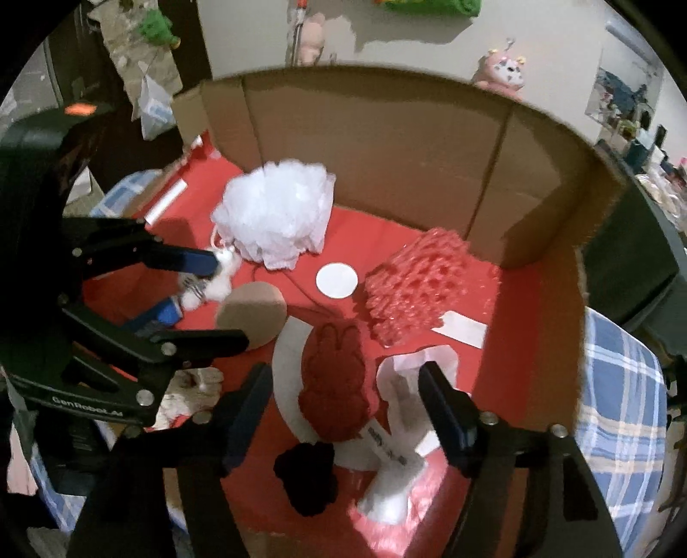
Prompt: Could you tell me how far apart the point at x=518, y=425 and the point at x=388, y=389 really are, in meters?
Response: ~0.085 m

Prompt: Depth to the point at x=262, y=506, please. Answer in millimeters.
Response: ~120 mm

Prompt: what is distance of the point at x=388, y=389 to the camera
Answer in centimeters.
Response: ~15.4 cm

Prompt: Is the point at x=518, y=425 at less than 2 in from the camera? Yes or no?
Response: No

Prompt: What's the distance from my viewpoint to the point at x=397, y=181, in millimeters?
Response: ~191 mm

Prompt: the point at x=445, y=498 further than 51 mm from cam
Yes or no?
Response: Yes

